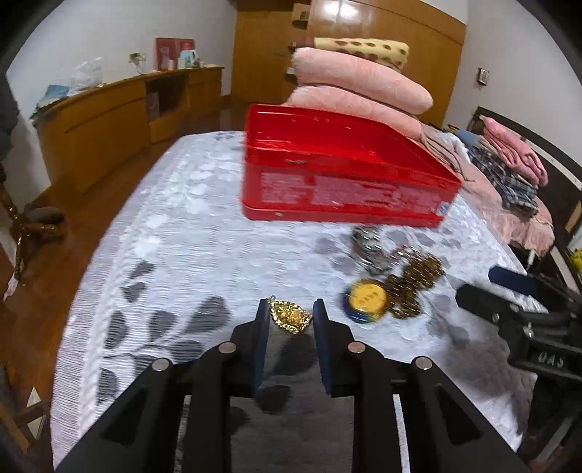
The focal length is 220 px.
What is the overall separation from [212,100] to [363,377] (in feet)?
9.335

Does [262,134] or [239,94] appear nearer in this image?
[262,134]

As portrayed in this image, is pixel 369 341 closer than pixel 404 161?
Yes

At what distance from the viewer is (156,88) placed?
1.297 m

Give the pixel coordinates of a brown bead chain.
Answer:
(414, 287)

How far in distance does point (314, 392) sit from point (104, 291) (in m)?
0.159

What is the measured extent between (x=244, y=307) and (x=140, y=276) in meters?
0.083

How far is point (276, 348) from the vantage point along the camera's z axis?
121mm

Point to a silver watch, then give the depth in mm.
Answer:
(367, 247), 177 mm

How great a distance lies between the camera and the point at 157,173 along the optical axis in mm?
245

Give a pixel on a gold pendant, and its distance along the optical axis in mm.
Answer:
[290, 316], 131 mm

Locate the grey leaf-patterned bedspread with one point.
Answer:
(189, 254)

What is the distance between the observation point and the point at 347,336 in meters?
0.087

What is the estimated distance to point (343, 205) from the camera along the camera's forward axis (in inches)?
7.87

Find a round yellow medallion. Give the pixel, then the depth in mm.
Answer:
(365, 300), 144 mm

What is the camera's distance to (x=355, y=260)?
0.591ft

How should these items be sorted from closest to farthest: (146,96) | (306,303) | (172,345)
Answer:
(172,345), (306,303), (146,96)

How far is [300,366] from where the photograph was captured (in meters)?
0.114

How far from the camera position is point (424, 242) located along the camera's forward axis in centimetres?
21.5

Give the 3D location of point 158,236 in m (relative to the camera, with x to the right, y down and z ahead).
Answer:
(-0.114, -0.010, 0.169)

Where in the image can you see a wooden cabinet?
[109,123]

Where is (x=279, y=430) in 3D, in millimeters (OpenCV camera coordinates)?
(-6, 93, 86)

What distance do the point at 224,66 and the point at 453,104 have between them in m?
3.601
